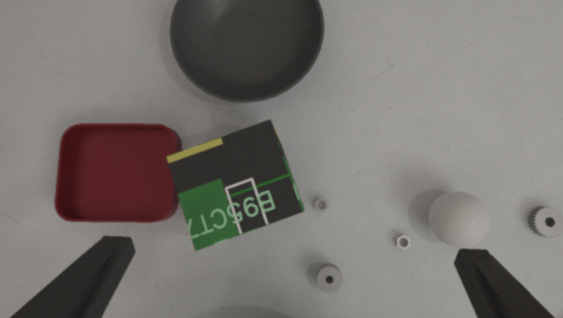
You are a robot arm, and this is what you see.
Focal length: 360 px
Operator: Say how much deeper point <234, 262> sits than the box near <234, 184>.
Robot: About 8.1 cm further away.
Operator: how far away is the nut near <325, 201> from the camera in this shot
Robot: Maybe 35.6 cm.
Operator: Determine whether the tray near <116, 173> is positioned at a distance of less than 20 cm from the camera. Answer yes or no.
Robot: No
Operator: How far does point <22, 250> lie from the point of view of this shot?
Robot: Estimated at 38.0 cm.
